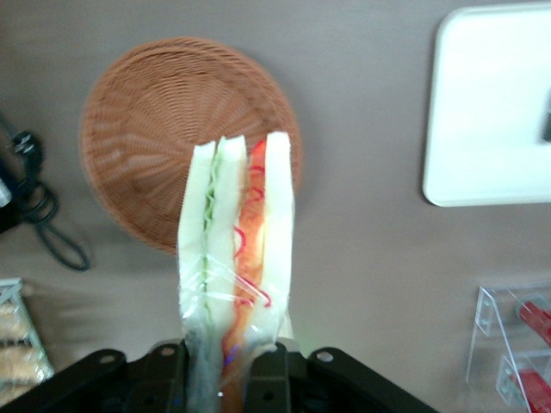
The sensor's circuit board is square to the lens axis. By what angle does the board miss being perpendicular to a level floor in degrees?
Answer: 70 degrees
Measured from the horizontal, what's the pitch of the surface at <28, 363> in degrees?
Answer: 2 degrees
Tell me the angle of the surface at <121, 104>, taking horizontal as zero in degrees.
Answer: 53 degrees
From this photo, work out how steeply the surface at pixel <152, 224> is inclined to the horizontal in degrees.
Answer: 56 degrees
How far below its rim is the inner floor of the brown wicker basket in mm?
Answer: 45 mm
